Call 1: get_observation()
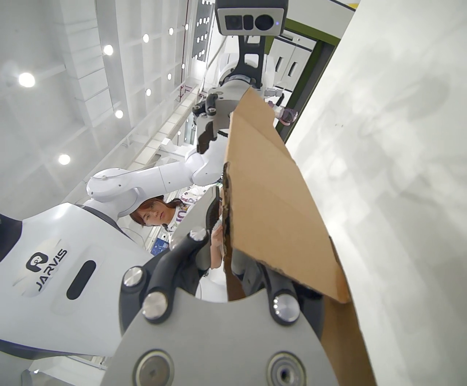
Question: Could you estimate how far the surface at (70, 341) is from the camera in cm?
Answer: Roughly 25 centimeters.

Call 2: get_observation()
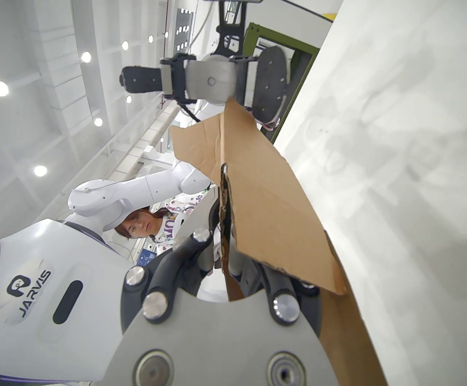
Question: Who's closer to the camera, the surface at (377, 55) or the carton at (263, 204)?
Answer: The carton at (263, 204).

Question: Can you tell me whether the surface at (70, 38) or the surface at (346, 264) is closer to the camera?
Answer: The surface at (346, 264).

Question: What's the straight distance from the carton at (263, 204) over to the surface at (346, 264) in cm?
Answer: Roughly 23 centimeters.

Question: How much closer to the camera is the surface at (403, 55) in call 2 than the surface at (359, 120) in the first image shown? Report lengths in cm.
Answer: 7 centimeters.

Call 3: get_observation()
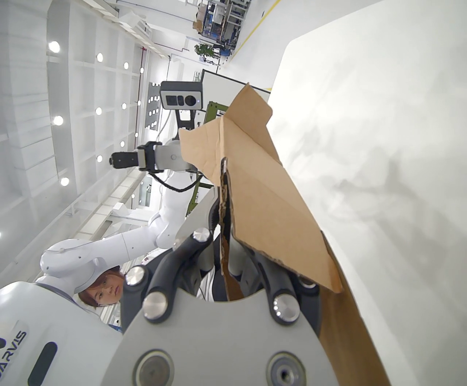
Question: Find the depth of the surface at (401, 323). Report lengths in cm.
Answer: Roughly 14 centimeters.

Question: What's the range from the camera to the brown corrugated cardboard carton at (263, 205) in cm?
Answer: Roughly 8 centimeters.

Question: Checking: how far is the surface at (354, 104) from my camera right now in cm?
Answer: Roughly 24 centimeters.

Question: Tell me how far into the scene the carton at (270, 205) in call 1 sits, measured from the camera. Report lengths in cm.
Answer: Roughly 9 centimeters.

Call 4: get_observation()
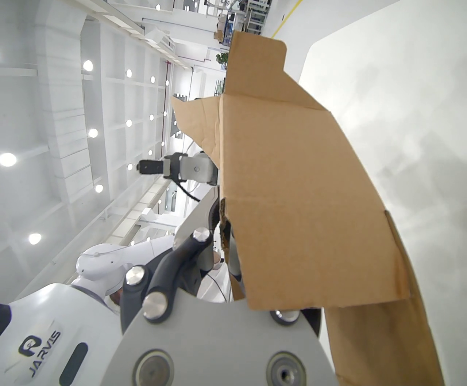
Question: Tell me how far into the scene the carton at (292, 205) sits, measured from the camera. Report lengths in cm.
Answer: Roughly 7 centimeters.

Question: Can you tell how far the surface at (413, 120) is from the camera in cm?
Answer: Roughly 18 centimeters.

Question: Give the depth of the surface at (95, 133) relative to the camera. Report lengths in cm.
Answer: Roughly 420 centimeters.

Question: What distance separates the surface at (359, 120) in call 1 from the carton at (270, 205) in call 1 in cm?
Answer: Roughly 29 centimeters.

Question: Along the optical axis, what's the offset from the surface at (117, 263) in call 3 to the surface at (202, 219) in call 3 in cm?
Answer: Roughly -38 centimeters.

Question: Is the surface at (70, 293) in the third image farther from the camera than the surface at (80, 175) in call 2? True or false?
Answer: False.

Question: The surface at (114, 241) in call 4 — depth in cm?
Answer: Roughly 460 centimeters.

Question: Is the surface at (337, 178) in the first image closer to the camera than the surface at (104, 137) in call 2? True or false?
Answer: True.

